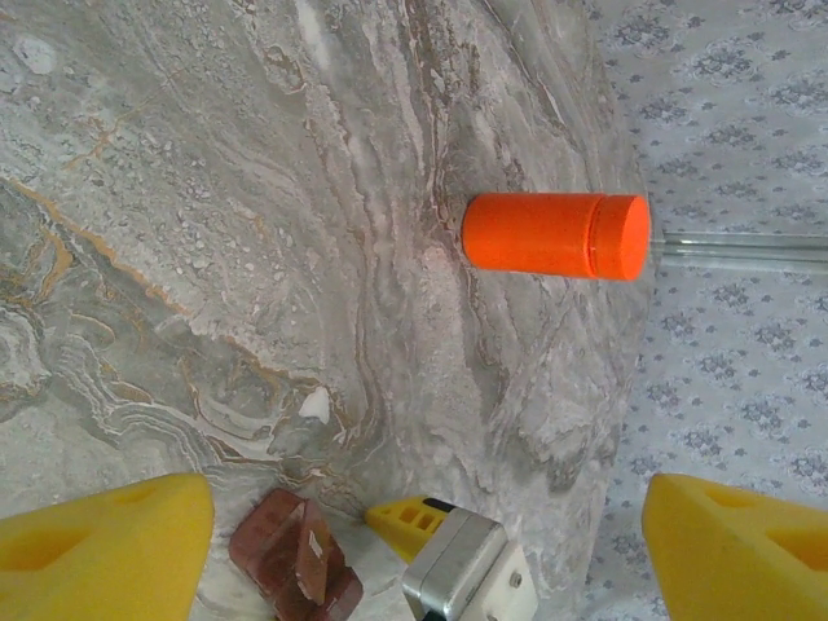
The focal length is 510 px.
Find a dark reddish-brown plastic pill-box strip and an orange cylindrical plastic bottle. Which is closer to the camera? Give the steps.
Dark reddish-brown plastic pill-box strip: at (282, 544), depth ≈ 22.5 cm
Orange cylindrical plastic bottle: at (582, 236), depth ≈ 29.2 cm
Comparison: 22.5 < 29.2
Answer: dark reddish-brown plastic pill-box strip
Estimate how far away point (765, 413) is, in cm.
69.7
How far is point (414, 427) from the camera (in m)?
0.333
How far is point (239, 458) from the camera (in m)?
0.230
